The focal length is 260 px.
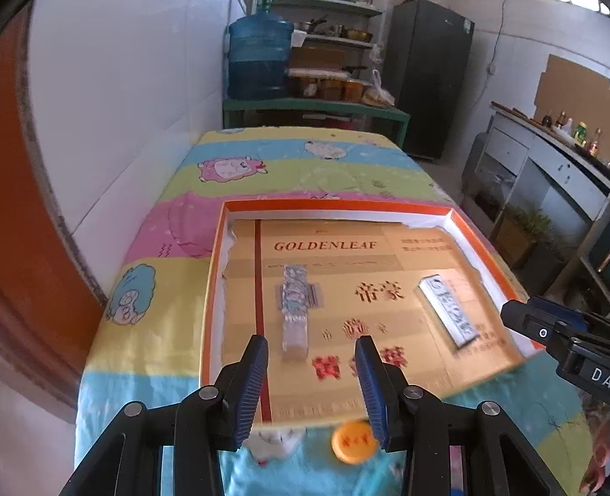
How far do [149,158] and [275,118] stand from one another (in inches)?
60.22

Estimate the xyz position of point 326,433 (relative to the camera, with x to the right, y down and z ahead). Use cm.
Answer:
(1.4, 12.2, 14.2)

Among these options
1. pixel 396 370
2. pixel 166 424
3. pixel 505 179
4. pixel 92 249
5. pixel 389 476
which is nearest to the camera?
pixel 166 424

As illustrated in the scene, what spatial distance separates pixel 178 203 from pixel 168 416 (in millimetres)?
322

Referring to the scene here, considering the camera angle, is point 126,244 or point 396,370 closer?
point 396,370

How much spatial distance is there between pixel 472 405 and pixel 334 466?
0.123 meters

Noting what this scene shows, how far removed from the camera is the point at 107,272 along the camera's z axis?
221 millimetres

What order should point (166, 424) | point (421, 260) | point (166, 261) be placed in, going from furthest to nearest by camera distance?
point (421, 260), point (166, 261), point (166, 424)

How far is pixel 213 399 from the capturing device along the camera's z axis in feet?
0.222

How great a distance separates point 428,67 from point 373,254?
216.2 centimetres

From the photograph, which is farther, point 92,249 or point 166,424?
point 92,249

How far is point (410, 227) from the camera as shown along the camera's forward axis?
331 millimetres

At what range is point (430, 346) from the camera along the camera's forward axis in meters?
0.198

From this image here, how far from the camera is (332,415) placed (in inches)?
6.00

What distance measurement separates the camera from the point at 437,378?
0.175 metres

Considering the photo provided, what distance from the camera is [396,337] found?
0.204 m

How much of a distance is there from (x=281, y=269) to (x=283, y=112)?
170.0 cm

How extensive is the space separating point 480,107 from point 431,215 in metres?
2.219

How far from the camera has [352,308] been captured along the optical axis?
22.3 centimetres

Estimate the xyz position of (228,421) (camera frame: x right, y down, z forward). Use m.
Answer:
(-0.023, 0.049, 0.062)

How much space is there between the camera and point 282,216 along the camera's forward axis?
0.303m

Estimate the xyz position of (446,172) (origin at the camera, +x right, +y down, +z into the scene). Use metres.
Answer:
(1.242, -0.700, 2.031)

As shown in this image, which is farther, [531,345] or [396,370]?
[531,345]
